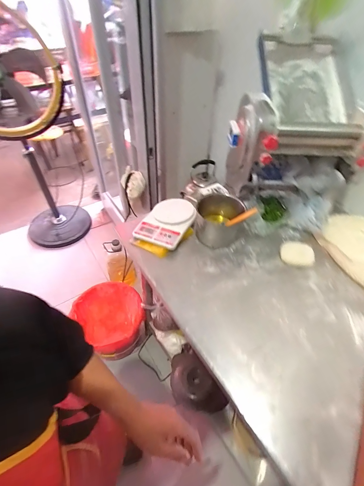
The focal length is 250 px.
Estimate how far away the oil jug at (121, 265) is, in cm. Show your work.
Opposite edges: (116, 239), (128, 285)
True size ≈ 28.2 cm
Apparent size = √((128 - 116)² + (285 - 239)²) = 48 px
Distance from the camera = focal length · true size / apparent size = 250 · 28.2 / 48 = 146.9 cm
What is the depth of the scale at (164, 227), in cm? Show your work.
Opposite edges: (182, 199), (152, 243)
True size ≈ 18.1 cm
Apparent size = √((182 - 152)² + (243 - 199)²) = 53 px
Distance from the camera = focal length · true size / apparent size = 250 · 18.1 / 53 = 85.4 cm
